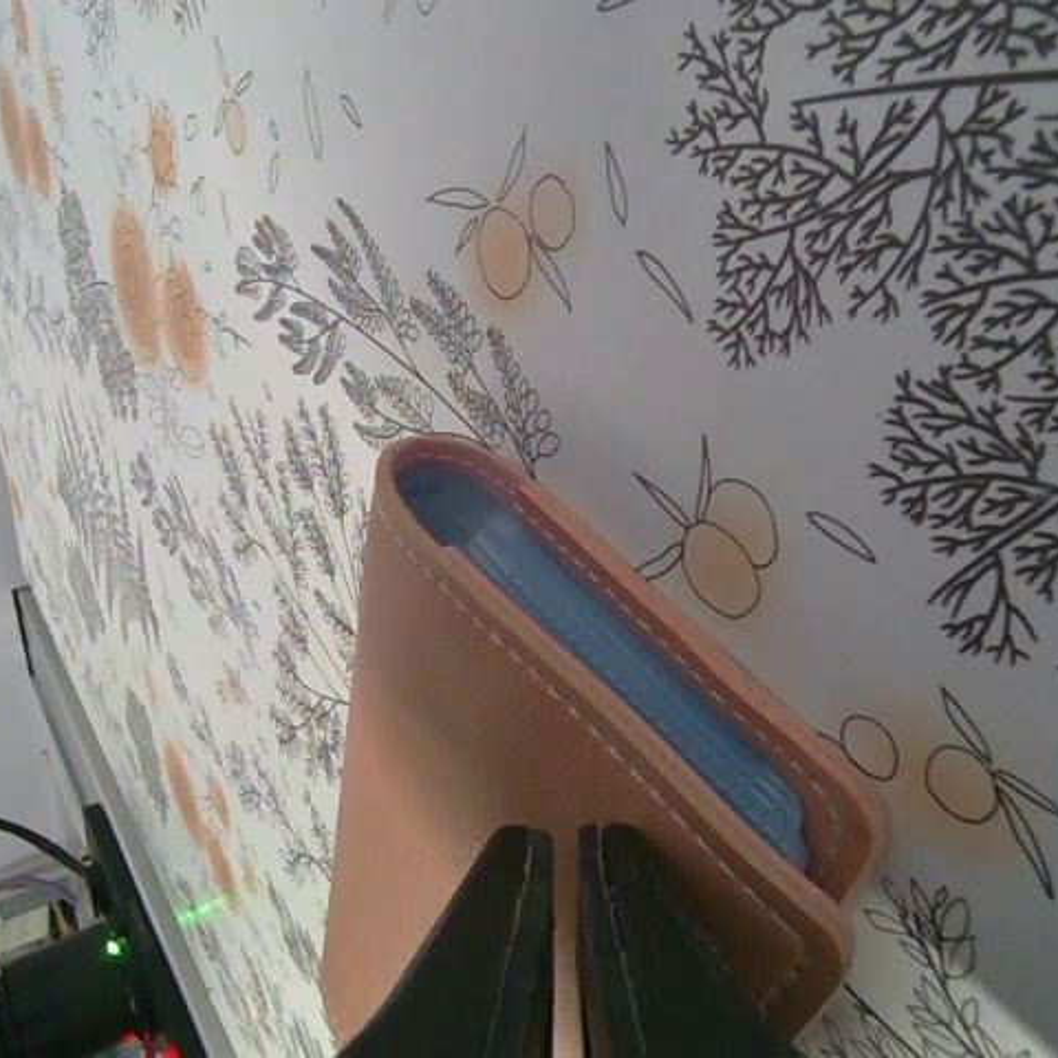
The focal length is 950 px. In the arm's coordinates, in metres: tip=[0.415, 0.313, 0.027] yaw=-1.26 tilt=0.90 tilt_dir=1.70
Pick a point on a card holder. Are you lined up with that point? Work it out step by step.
Card holder: at (554, 710)
Where the gripper would land, going straight down: (710, 809)
Gap right in the picture ≈ -0.006 m
Gap up in the picture ≈ 0.014 m
Picture right, in the arm's axes = (cos(yaw), sin(yaw)) = (cos(-1.26), sin(-1.26)) = (0.306, -0.952)
Picture up, in the arm's axes = (-sin(yaw), cos(yaw)) = (0.952, 0.306)
Move = gap right * picture right + gap up * picture up = -0.006 * (0.306, -0.952) + 0.014 * (0.952, 0.306) = (0.011, 0.010) m
New position = tip + move = (0.415, 0.313) + (0.011, 0.010) = (0.426, 0.323) m
Distance to move = sqrt(0.011^2 + 0.010^2) = 0.015 m
Lined up (within 0.02 m)? 0.015 < 0.02, so yes
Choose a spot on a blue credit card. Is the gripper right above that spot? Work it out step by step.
Blue credit card: at (470, 523)
Where the gripper would land, going straight down: (710, 809)
Gap right in the picture ≈ -0.031 m
Gap up in the picture ≈ 0.028 m
Picture right, in the arm's axes = (cos(yaw), sin(yaw)) = (cos(-1.26), sin(-1.26)) = (0.306, -0.952)
Picture up, in the arm's axes = (-sin(yaw), cos(yaw)) = (0.952, 0.306)
Move = gap right * picture right + gap up * picture up = -0.031 * (0.306, -0.952) + 0.028 * (0.952, 0.306) = (0.017, 0.038) m
New position = tip + move = (0.415, 0.313) + (0.017, 0.038) = (0.432, 0.351) m
Distance to move = sqrt(0.017^2 + 0.038^2) = 0.042 m
Lined up (within 0.02 m)? 0.042 >= 0.02, so no
